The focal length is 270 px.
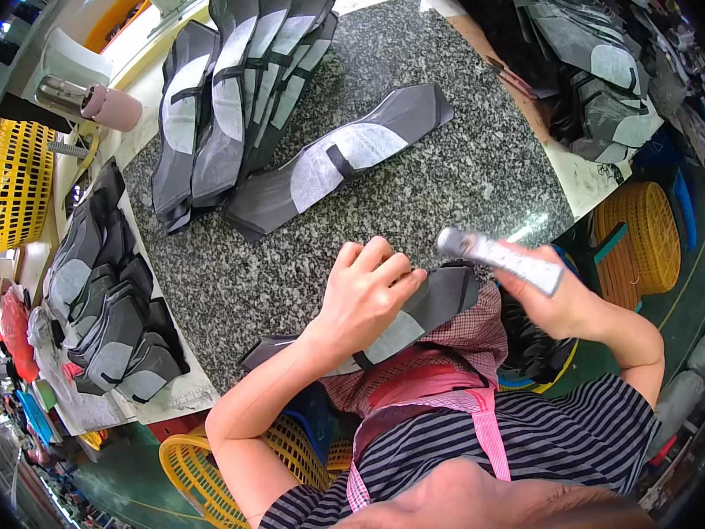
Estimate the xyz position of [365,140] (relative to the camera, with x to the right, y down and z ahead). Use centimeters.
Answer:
(1.5, -13.9, 28.3)

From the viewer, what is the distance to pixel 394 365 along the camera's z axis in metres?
0.464

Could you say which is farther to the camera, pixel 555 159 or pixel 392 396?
pixel 392 396

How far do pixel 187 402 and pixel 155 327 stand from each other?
0.507ft

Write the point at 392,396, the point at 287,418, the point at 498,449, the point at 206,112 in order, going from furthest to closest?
the point at 287,418, the point at 392,396, the point at 206,112, the point at 498,449

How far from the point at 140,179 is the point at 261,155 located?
23.9 centimetres

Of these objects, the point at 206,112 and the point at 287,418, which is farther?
the point at 287,418

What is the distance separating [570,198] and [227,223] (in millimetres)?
501

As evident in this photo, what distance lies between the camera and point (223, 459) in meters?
0.237

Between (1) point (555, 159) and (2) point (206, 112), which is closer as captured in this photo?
(2) point (206, 112)

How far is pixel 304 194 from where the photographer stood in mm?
305

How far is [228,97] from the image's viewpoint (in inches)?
9.12

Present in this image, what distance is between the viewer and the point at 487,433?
20.4cm

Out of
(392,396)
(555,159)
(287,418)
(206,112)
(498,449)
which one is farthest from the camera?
(287,418)

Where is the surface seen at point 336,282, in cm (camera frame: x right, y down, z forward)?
(-1.6, 1.8, 27.0)

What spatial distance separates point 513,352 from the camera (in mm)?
729

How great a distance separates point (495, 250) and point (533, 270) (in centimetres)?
3.5

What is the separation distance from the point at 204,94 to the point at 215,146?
7.6 centimetres

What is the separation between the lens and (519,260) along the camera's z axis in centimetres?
16.6

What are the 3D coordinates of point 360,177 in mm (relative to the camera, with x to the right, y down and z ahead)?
(9, -103, 311)

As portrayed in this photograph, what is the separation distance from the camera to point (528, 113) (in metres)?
0.294

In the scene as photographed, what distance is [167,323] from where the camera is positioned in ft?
1.206

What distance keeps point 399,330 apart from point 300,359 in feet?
0.392
